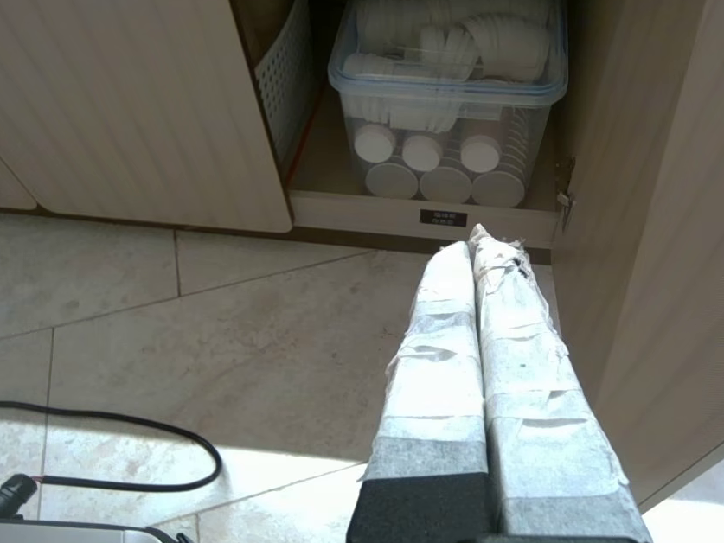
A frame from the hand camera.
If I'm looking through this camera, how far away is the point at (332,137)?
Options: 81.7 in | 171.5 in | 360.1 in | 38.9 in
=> 38.9 in
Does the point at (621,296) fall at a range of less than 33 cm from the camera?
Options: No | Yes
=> No
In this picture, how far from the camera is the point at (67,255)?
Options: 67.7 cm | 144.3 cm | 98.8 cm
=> 98.8 cm
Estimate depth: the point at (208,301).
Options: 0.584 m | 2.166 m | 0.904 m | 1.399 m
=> 0.904 m
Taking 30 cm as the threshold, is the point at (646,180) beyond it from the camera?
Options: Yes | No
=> Yes
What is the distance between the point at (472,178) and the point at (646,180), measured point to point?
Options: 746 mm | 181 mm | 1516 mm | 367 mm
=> 367 mm
